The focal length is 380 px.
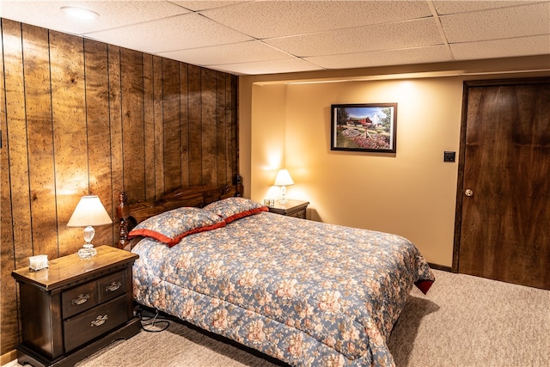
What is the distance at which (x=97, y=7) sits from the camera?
2072 millimetres

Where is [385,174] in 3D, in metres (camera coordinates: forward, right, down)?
(4.59, 1.32, -0.11)

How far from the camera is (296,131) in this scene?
5.16m

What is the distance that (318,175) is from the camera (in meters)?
5.07

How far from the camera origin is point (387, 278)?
2.63m

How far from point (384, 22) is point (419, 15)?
0.21 meters

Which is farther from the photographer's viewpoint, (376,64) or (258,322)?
(376,64)

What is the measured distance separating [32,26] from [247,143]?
2.48 metres

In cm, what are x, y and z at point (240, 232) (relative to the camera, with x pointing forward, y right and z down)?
(351, -32, 45)

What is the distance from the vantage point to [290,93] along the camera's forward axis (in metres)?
5.14

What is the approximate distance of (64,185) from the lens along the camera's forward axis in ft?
9.48

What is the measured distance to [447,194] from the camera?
4.25 metres

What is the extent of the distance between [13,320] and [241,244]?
66.2 inches

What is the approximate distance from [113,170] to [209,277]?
4.25 feet

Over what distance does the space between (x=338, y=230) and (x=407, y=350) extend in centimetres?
117

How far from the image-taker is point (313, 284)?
94.9 inches

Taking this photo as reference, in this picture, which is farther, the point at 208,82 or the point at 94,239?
the point at 208,82

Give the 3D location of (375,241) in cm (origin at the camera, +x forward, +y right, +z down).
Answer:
(325, 86, 50)

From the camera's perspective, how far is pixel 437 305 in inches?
138

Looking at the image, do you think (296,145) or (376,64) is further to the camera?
(296,145)

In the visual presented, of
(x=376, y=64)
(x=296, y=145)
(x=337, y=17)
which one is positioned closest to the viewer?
(x=337, y=17)

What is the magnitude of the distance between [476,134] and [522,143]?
42 centimetres

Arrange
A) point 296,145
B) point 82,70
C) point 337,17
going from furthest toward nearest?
point 296,145 → point 82,70 → point 337,17
